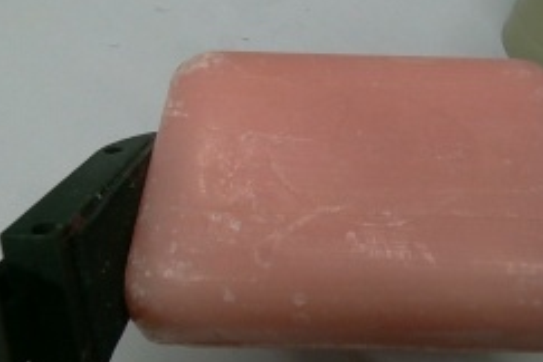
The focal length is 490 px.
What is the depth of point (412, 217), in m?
0.072
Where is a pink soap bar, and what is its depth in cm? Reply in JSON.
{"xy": [372, 206], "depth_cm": 7.3}
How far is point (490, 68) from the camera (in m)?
0.090
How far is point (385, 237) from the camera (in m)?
0.070
